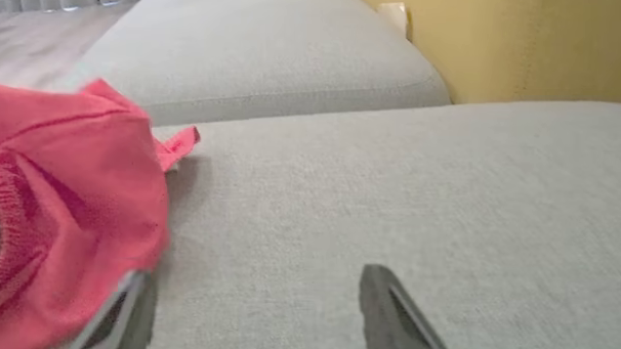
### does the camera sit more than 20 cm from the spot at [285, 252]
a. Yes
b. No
a.

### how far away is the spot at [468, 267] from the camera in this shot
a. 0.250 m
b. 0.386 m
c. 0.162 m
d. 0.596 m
a.

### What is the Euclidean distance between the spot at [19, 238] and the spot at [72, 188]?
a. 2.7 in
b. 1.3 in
b.

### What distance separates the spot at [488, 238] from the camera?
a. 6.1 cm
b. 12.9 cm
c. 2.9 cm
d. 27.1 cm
d.

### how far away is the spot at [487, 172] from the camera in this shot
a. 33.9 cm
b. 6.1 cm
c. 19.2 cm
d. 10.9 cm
a.

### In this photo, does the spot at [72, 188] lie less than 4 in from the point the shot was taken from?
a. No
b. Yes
a.

